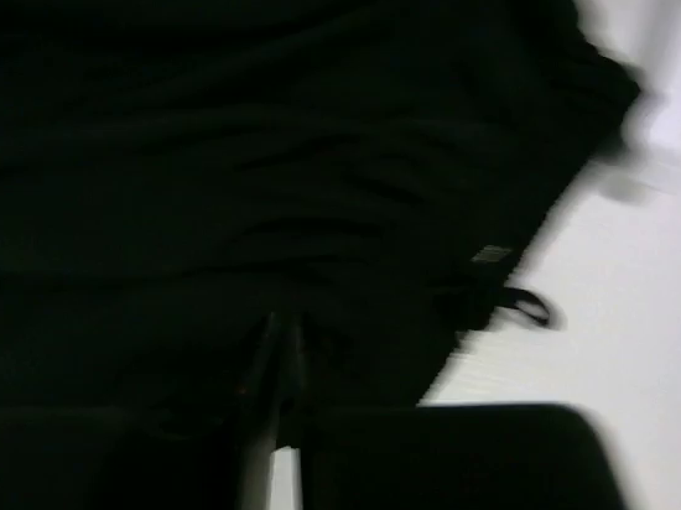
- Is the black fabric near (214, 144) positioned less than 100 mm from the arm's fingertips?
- No
